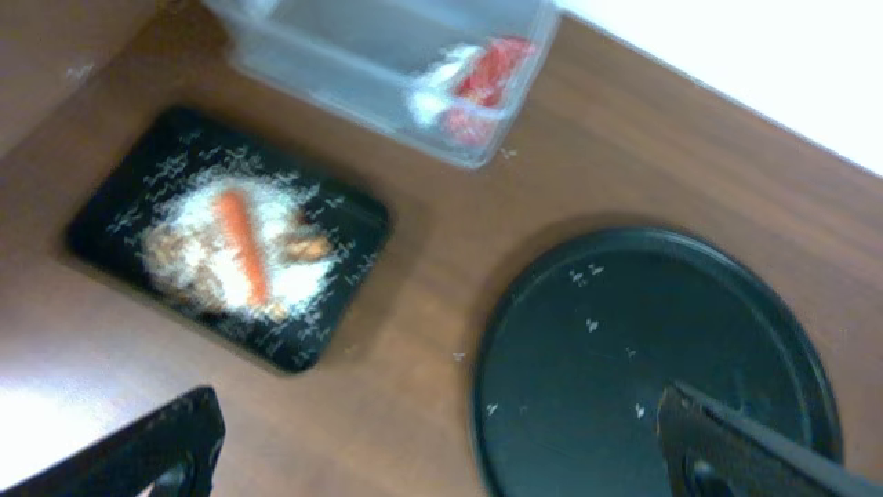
- In a left-to-right scan of the image, is the carrot met after or before the midpoint?
= before
- Suppose the picture is shown in a mirror. Does the shallow black tray at (x=188, y=144) then appear on the left?
= no
